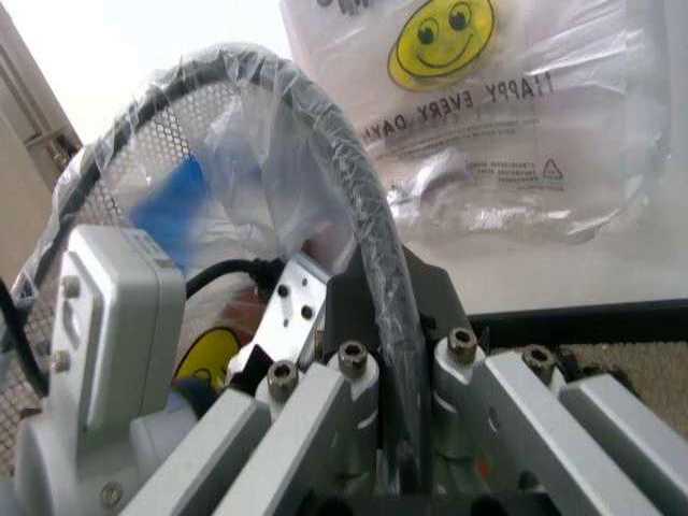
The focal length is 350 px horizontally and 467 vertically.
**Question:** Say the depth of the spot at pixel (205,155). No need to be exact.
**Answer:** 0.17 metres

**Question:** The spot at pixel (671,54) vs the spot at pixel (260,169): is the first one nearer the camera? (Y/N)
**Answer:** N

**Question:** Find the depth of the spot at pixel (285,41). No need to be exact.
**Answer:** 0.48 metres

